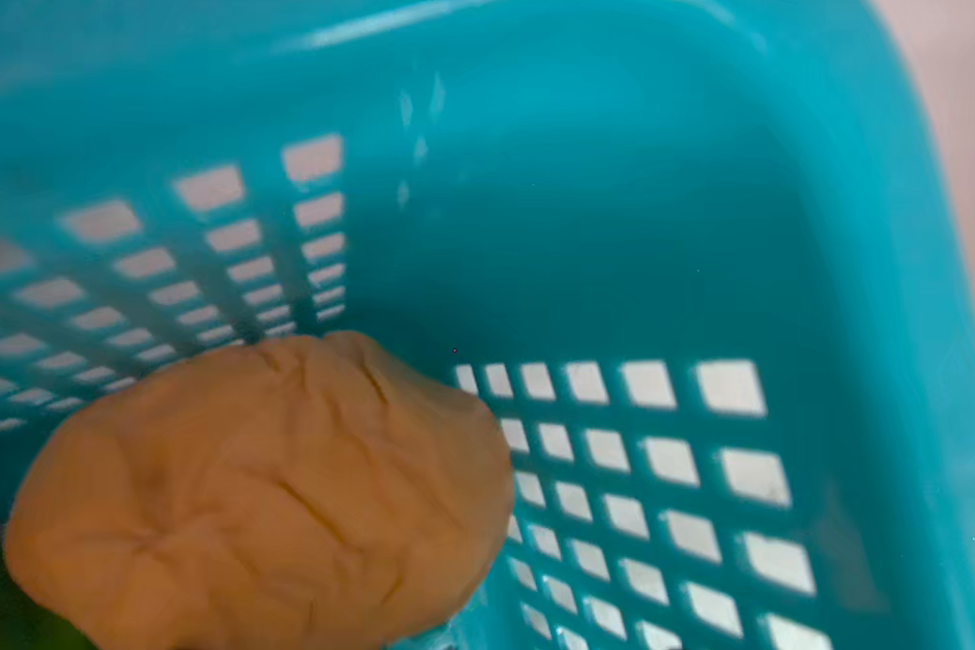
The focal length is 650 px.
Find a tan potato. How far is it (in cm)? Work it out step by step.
Pixel: (262, 497)
Edge pixels: (27, 593), (500, 432)
Size in the image = √((500 - 27)² + (593 - 432)²) = 500 px
Actual size ≈ 7.4 cm
Depth = focal length · actual size / size in the image = 650 · 7.4 / 500 = 9.6 cm
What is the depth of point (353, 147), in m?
0.066
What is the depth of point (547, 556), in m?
0.135
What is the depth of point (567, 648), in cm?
13.9
